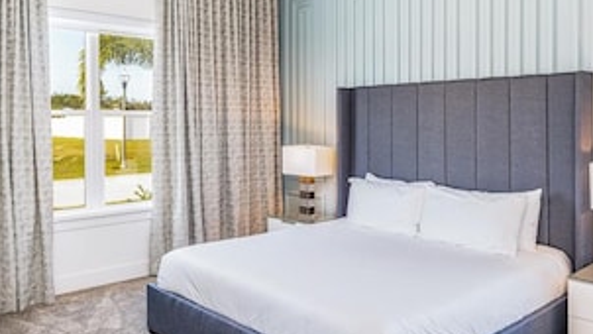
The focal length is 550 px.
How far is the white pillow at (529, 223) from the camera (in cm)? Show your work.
Edges: (532, 189), (529, 251)
Real size ≈ 37.8 cm
Size in pixels = √((532 - 529)² + (251 - 189)²) = 62 px
Distance from the camera = focal length · real size / size in pixels = 550 · 37.8 / 62 = 335.3 cm
